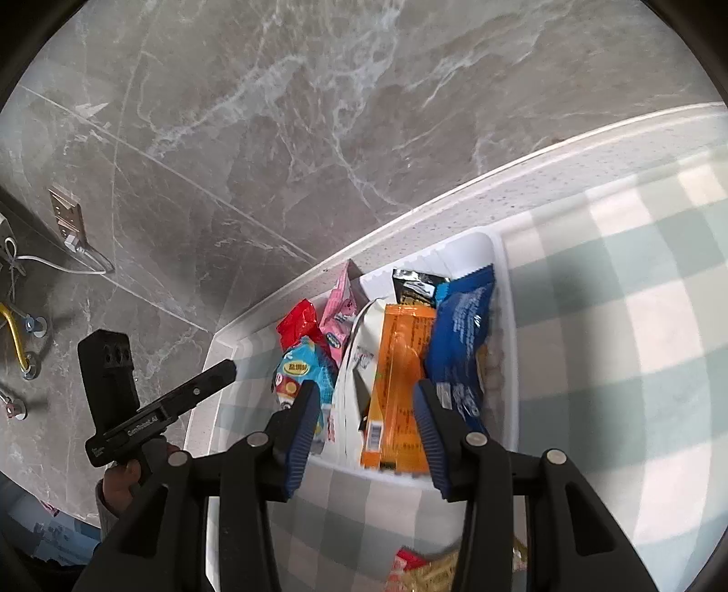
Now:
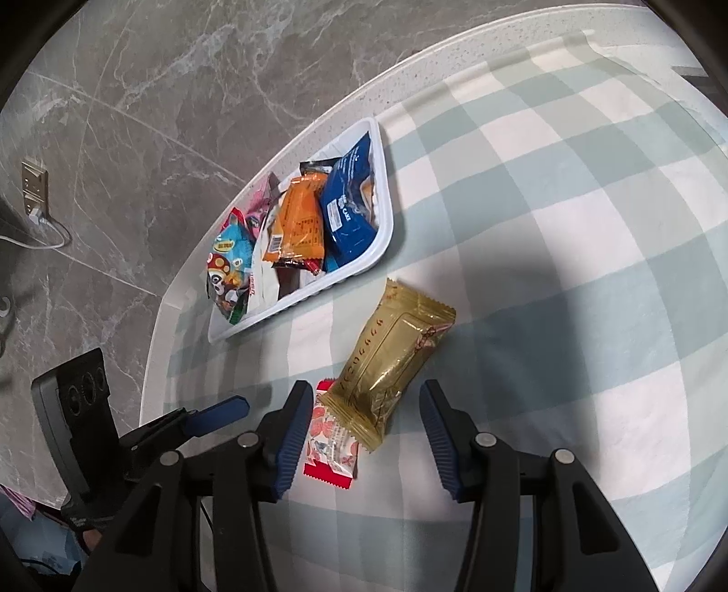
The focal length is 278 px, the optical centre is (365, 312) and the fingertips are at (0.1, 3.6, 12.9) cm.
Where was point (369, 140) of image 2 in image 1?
[492, 277]
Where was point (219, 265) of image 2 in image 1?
[291, 391]
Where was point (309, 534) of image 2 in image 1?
out of view
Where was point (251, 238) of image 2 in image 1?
[330, 364]
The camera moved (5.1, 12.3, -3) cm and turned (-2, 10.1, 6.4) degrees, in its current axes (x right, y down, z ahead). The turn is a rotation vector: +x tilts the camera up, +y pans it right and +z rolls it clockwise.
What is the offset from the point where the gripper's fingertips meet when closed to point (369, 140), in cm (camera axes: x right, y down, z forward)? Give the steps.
Match in image 1: (492, 277)
Lens distortion: too large to triangulate
Depth: about 22.1 cm
Right of the camera: about 0.4 cm
Down from the camera: about -15.9 cm
From the fingertips = (right, down, depth) - fingertips = (0.4, -15.9, 22.1) - (0.1, 3.6, 12.9) = (0.3, -19.5, 9.2) cm
If I closed now, would that point be between the fingertips? no
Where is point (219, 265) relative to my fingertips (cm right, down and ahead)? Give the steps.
Match in image 1: (291, 391)
Lens distortion: too large to triangulate
Depth: about 25.9 cm
Right of the camera: about -15.2 cm
Down from the camera: about -5.0 cm
From the fingertips = (right, down, depth) - fingertips = (-15.2, -5.0, 25.9) - (0.1, 3.6, 12.9) = (-15.3, -8.6, 13.0) cm
If I closed now, would that point be between the fingertips? no
